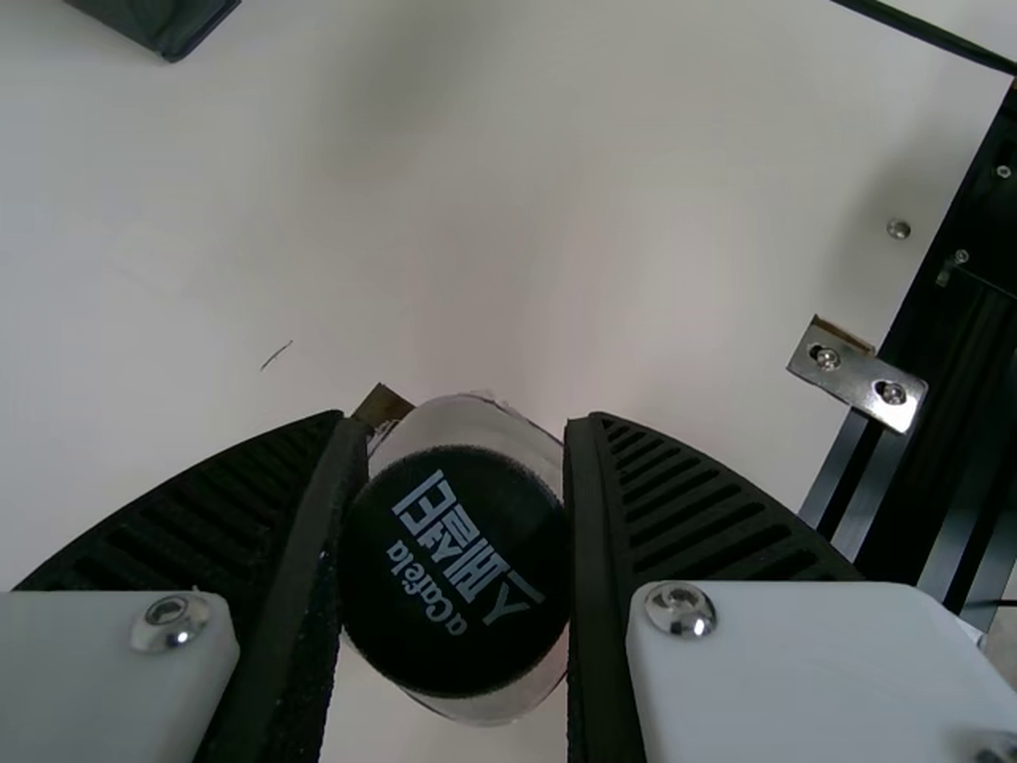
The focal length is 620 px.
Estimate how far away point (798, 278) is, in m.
0.357
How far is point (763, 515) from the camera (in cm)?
8.9
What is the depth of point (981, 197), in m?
0.374
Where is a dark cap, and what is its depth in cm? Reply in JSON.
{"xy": [453, 541], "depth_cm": 9.9}
